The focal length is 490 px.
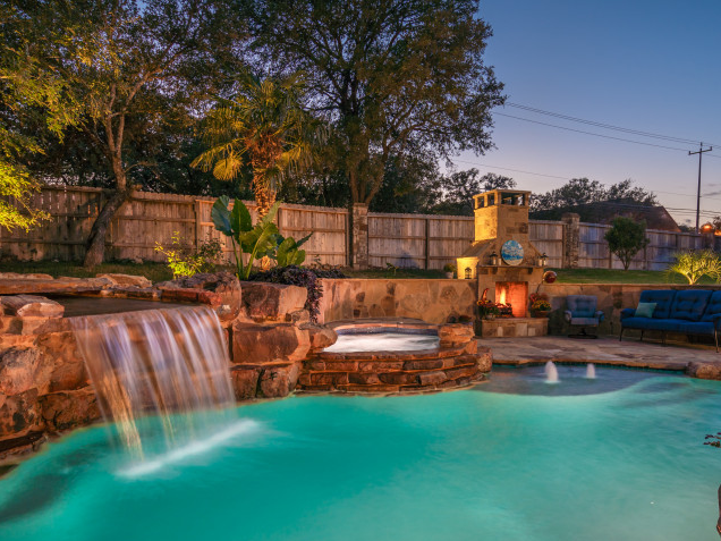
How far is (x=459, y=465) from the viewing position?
13.6ft

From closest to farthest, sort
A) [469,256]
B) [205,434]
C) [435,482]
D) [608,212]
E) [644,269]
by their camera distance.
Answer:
1. [435,482]
2. [205,434]
3. [469,256]
4. [644,269]
5. [608,212]

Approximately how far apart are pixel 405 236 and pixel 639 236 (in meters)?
9.22

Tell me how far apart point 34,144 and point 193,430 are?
720 cm

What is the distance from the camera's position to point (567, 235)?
19795mm

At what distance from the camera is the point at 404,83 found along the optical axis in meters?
16.4

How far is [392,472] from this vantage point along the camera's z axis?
4.05m

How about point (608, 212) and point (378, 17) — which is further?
point (608, 212)

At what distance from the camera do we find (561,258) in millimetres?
19758

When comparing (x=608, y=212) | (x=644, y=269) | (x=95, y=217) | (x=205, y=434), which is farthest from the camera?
(x=608, y=212)

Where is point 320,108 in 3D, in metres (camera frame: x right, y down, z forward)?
(-1.46, -6.04, 19.04)

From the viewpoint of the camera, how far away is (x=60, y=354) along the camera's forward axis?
4.60 meters

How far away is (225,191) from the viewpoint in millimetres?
18992

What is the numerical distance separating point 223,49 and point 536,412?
1304cm

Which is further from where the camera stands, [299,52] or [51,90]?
[299,52]

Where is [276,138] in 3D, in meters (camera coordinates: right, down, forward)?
(-2.07, -3.24, 12.60)

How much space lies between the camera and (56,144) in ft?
49.9

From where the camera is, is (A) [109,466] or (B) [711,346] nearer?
(A) [109,466]

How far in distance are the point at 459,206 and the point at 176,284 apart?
67.0 feet

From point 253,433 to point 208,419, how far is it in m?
0.61

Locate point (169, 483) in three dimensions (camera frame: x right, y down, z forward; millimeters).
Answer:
(-1525, 1718, 3849)

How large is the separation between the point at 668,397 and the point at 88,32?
1124 cm

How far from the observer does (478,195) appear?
38.3 ft
